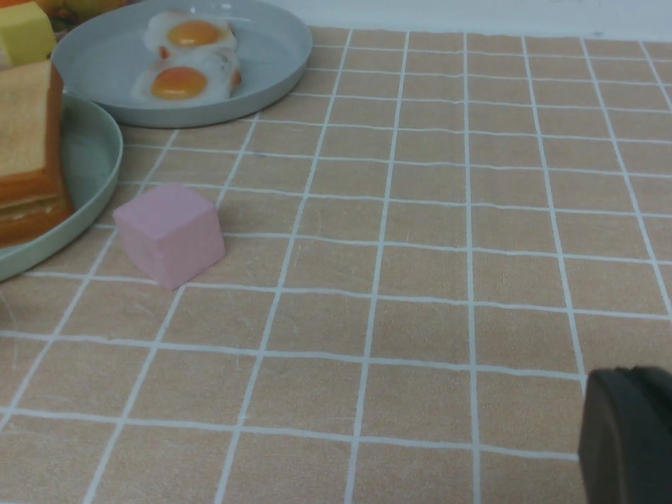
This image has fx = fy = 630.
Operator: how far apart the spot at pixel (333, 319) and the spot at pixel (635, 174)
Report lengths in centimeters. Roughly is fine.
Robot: about 22 centimeters
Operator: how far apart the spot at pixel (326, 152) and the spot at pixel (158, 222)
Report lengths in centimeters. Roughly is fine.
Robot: about 14 centimeters
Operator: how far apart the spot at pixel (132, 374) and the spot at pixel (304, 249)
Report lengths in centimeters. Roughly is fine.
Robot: about 11 centimeters
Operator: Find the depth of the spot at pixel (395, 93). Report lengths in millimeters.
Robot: about 466 millimeters
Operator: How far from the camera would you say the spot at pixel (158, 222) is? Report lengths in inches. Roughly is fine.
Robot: about 12 inches
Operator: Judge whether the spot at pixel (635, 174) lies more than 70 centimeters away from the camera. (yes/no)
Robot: no
